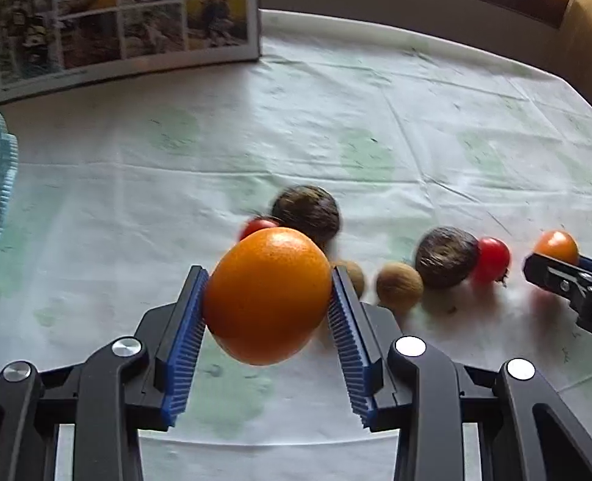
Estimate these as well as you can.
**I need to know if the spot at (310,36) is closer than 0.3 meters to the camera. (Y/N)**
N

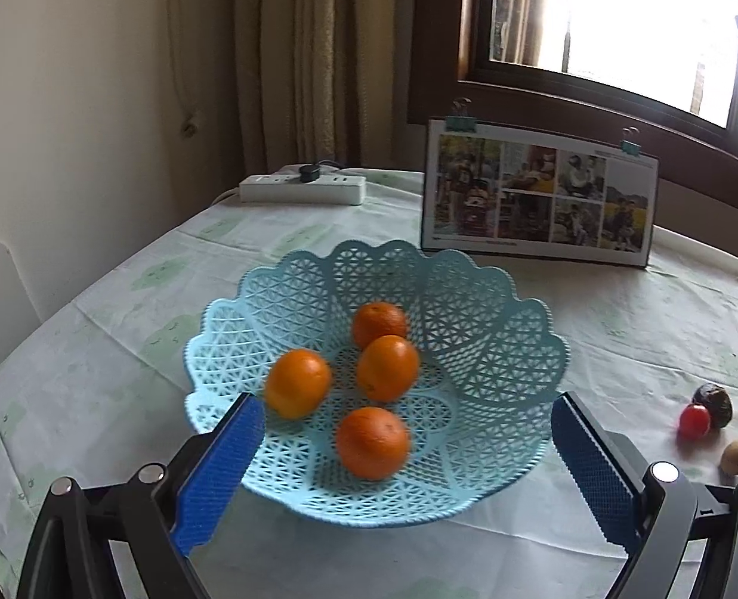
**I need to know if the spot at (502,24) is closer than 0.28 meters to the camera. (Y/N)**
N

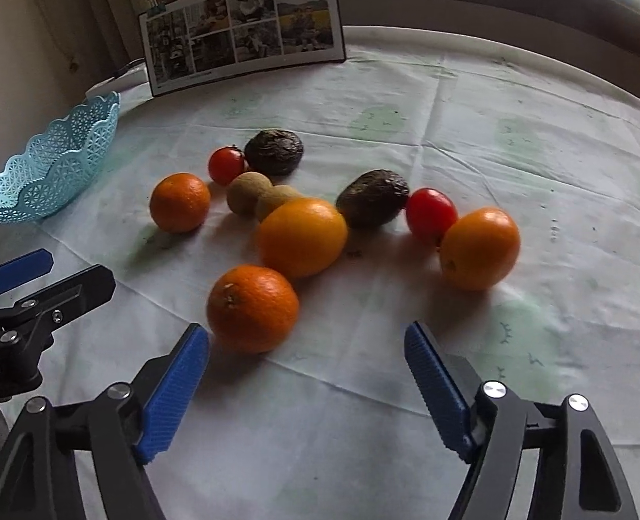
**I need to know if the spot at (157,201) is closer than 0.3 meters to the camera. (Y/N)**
Y

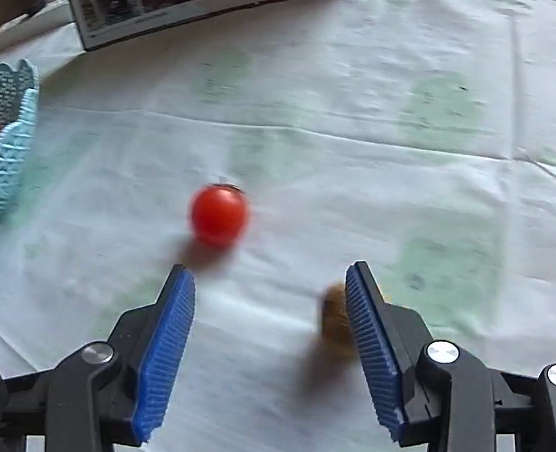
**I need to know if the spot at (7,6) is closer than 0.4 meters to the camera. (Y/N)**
N

